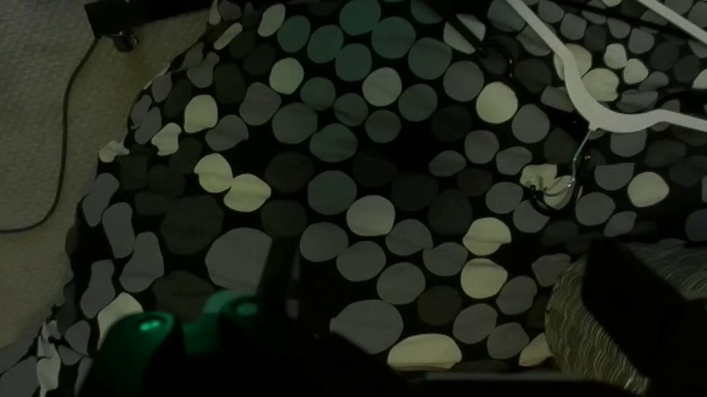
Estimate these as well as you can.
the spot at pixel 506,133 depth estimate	62.1 cm
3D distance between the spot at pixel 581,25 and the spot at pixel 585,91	7.5 cm
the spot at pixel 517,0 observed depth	60.1 cm
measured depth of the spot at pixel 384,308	61.8 cm
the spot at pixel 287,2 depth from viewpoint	64.4 cm
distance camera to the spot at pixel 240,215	60.4 cm
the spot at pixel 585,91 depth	62.6 cm
